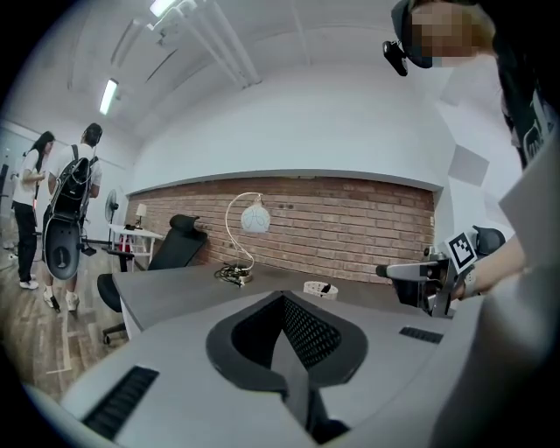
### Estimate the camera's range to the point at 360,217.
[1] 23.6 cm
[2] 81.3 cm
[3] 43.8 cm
2

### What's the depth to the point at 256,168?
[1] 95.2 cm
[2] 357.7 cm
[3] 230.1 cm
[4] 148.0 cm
1

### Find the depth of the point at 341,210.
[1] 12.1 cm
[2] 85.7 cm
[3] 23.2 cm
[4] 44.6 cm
2

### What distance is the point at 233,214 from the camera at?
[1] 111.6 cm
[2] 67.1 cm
1

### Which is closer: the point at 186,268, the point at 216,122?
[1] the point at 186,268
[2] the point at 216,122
1

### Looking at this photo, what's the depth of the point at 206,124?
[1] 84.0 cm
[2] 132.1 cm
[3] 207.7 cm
2

